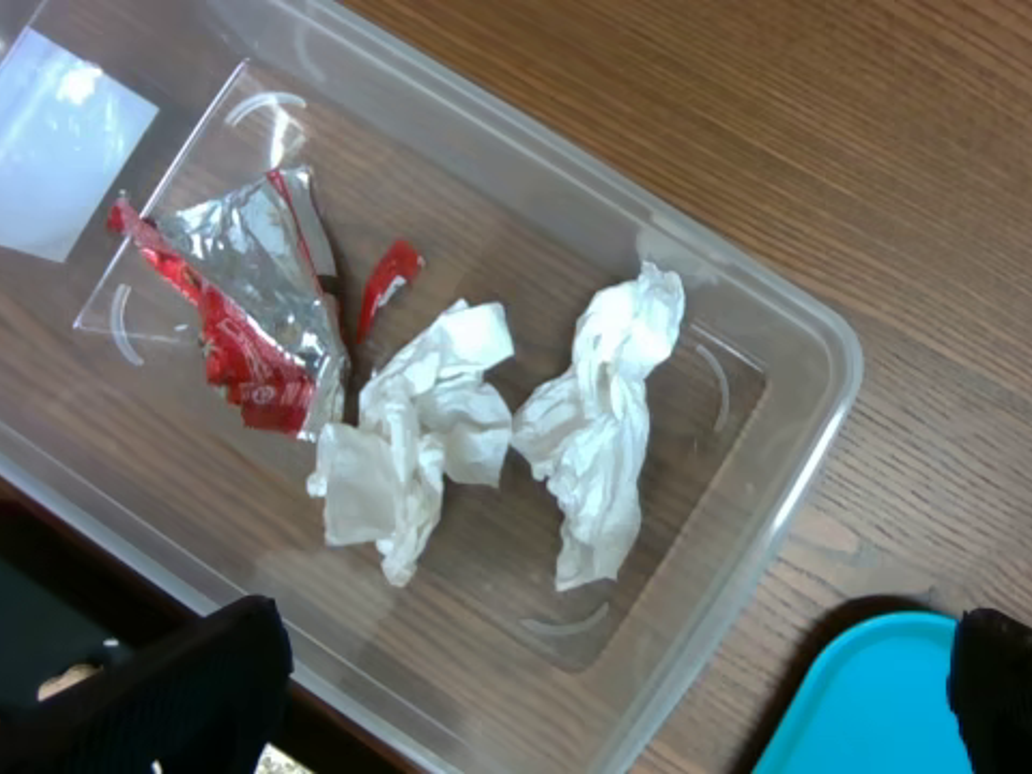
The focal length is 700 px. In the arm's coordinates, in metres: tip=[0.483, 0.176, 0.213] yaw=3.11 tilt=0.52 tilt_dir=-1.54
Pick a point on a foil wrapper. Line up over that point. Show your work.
Foil wrapper: at (239, 248)
Where the gripper would land: (636, 504)
Error right in the picture ≈ -0.179 m
Error up in the picture ≈ 0.108 m
Picture right, in the arm's axes = (cos(yaw), sin(yaw)) = (cos(3.11), sin(3.11)) = (-1.000, 0.032)
Picture up, in the arm's axes = (-sin(yaw), cos(yaw)) = (-0.032, -1.000)
Move = error right × picture right + error up × picture up = -0.179 × (-1.000, 0.032) + 0.108 × (-0.032, -1.000) = (0.176, -0.114) m
Target = tip + move = (0.483, 0.176) + (0.176, -0.114) = (0.659, 0.062) m
Distance to move = √(0.176² + (-0.114)²) = 0.210 m
Lined up to begin with (within 0.02 m)? 0.210 ≥ 0.02, so no
